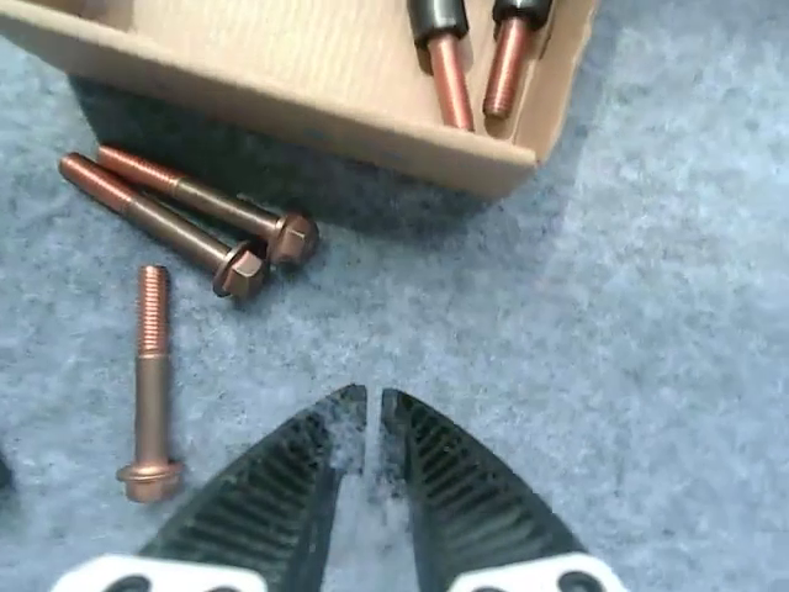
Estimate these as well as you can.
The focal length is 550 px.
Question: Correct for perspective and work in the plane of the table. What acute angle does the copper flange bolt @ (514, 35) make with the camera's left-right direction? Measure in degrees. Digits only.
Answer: 78

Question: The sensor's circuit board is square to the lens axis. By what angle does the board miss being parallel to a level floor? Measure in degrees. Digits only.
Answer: 1

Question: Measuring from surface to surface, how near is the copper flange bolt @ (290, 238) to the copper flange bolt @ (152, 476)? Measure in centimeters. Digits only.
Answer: 2.0

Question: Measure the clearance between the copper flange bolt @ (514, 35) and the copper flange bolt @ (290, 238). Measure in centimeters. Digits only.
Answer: 6.4

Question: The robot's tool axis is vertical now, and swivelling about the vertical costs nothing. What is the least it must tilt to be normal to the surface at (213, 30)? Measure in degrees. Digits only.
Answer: 0

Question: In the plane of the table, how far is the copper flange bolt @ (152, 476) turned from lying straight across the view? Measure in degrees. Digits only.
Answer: 86

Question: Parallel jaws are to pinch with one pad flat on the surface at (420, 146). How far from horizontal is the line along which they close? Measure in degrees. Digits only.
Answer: 1

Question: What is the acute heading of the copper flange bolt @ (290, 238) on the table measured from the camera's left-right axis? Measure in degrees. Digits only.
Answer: 20

